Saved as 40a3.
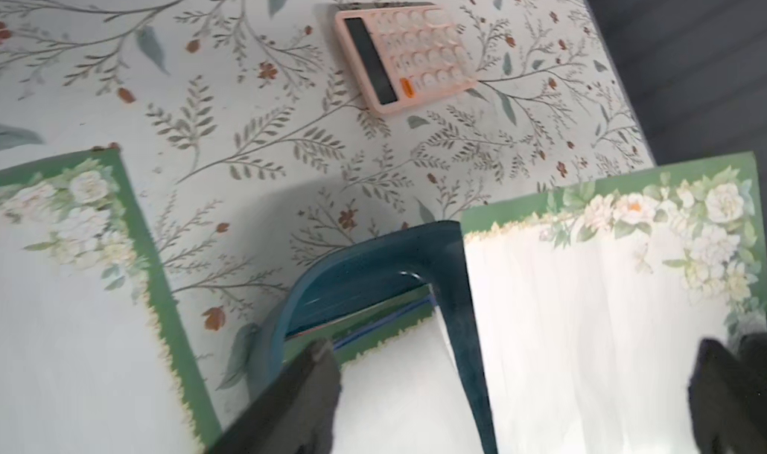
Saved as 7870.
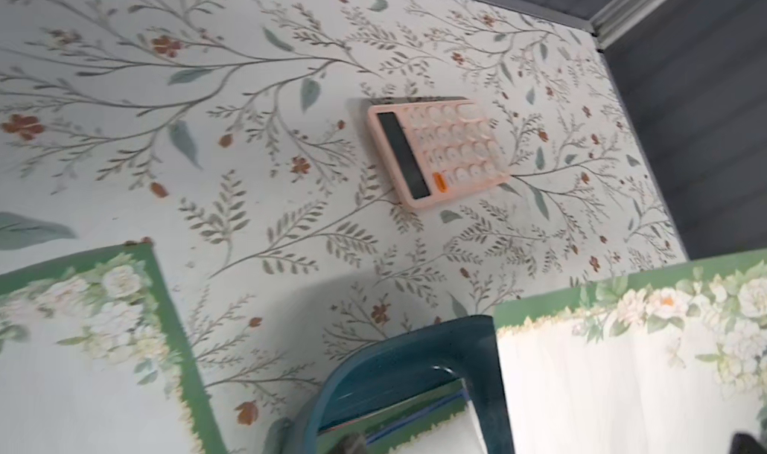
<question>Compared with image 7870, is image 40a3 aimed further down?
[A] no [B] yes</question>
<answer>B</answer>
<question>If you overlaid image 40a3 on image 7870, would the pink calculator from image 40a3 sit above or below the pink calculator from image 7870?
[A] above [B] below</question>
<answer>A</answer>
